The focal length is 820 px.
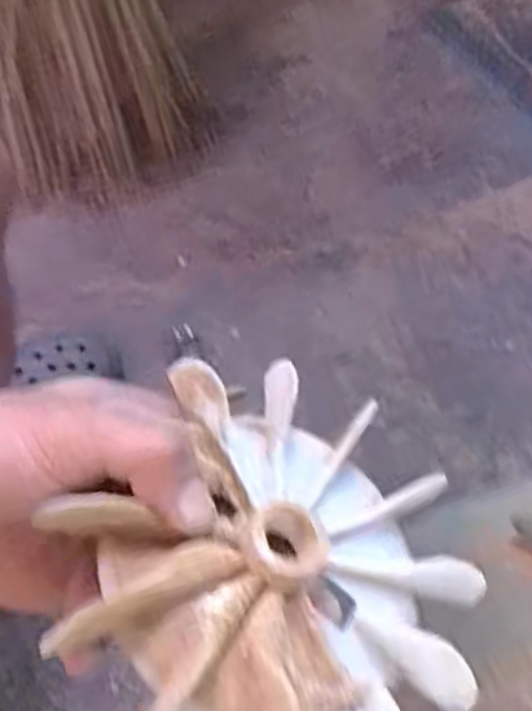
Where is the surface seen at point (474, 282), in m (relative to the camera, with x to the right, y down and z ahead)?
(0.220, -0.077, 0.873)

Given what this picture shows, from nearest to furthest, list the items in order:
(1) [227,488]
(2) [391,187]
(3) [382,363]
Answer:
(1) [227,488]
(3) [382,363]
(2) [391,187]

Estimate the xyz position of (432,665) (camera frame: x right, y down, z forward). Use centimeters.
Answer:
(5.2, 9.7, 26.1)

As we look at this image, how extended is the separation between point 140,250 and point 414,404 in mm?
321

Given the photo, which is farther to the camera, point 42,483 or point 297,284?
point 297,284

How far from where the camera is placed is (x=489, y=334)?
0.850 m

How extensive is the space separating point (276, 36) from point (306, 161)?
0.172 meters

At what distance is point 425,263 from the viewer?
2.862 feet

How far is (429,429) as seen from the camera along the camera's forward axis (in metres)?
0.809

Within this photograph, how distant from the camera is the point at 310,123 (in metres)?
0.925

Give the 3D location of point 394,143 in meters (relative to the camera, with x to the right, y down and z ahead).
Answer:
(0.145, -0.242, 0.930)

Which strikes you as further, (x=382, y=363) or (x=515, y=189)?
(x=515, y=189)

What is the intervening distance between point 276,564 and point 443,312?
0.629m

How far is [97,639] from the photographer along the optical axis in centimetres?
24.3

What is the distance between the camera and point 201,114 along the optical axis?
2.966ft

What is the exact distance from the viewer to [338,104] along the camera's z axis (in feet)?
3.113

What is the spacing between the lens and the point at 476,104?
95.4 centimetres

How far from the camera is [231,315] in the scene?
0.825 metres

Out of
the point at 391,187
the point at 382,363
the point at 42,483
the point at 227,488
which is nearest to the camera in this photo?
the point at 42,483

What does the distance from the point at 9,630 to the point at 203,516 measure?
1.607 ft

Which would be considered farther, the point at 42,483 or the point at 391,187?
the point at 391,187

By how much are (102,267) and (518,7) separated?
2.122ft

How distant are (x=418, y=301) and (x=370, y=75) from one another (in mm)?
294
